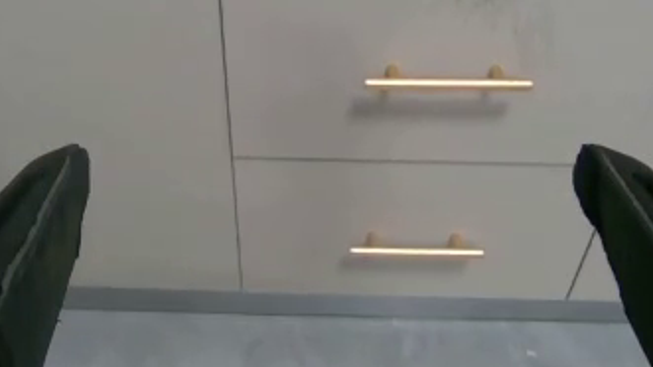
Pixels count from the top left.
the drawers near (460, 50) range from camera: 24.5 inches
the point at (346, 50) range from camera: 24.2 inches
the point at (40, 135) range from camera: 26.5 inches
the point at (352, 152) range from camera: 27.7 inches
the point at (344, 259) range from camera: 32.6 inches
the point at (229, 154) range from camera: 27.5 inches
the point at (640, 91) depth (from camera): 26.2 inches
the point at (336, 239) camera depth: 31.5 inches
